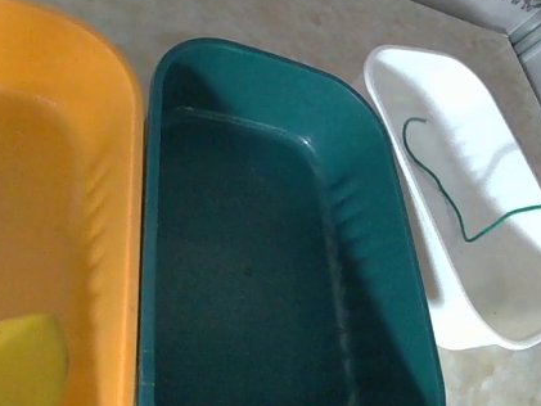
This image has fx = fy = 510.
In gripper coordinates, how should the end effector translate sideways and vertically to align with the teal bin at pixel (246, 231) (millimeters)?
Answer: 45 millimeters to the left, 112 millimeters down
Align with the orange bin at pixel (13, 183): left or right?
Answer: Left
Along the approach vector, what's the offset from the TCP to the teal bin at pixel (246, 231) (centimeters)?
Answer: 20.2 centimeters
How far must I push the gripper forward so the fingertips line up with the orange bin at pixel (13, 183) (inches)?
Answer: 6.2 inches
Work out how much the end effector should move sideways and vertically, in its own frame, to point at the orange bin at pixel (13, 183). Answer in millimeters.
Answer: 157 millimeters to the left, 53 millimeters down
